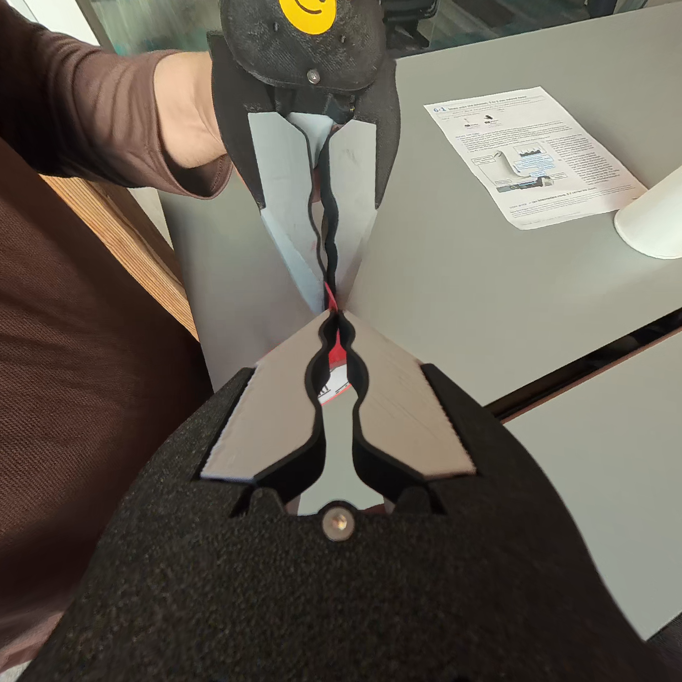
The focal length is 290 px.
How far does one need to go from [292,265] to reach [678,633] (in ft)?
1.33

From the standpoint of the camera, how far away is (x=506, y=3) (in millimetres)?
2717

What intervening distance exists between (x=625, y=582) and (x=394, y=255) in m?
0.33

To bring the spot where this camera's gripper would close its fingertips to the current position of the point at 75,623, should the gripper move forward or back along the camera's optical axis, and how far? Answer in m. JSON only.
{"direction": "back", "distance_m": 0.110}

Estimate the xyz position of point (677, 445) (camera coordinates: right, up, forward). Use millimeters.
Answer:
(294, -92, 250)

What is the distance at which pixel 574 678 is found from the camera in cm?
3.7

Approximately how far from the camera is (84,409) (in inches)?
6.97

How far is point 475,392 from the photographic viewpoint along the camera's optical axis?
10.47 inches

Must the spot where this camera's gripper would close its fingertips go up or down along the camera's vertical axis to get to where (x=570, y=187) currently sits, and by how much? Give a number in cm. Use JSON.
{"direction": "up", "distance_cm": 19.1}

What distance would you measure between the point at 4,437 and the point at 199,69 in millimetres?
245

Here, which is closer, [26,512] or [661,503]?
[26,512]

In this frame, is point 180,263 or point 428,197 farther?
point 428,197

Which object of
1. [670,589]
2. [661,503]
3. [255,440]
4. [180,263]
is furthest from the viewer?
[180,263]

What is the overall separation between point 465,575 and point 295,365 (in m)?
0.07

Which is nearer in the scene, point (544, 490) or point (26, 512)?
point (544, 490)

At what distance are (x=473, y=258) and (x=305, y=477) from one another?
33.3 cm

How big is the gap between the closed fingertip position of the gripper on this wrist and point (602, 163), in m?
0.51

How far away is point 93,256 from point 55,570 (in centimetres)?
20.6

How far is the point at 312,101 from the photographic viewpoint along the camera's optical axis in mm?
138

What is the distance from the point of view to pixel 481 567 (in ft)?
0.15

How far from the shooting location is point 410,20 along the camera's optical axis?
6.802 feet

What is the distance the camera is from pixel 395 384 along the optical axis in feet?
0.29

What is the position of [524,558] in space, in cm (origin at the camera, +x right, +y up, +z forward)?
(3.2, -3.8, 5.0)

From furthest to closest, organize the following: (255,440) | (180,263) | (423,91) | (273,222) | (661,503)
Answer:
1. (423,91)
2. (180,263)
3. (661,503)
4. (273,222)
5. (255,440)

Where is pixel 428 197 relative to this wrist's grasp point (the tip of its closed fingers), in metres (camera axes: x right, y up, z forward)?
(0.113, 0.171, 0.216)

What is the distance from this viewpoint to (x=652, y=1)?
90.83 inches

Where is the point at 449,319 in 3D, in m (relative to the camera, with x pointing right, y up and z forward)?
(0.113, 0.023, 0.297)
